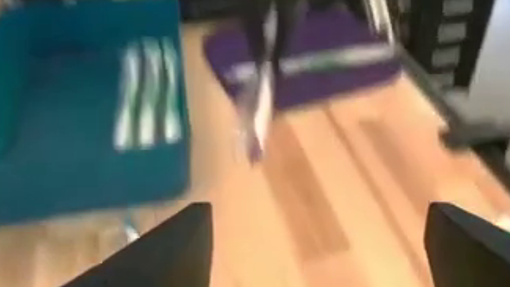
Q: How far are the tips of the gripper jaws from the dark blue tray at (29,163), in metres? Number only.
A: 0.301
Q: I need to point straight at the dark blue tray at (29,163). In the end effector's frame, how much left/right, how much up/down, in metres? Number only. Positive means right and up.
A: (-0.185, -0.081)
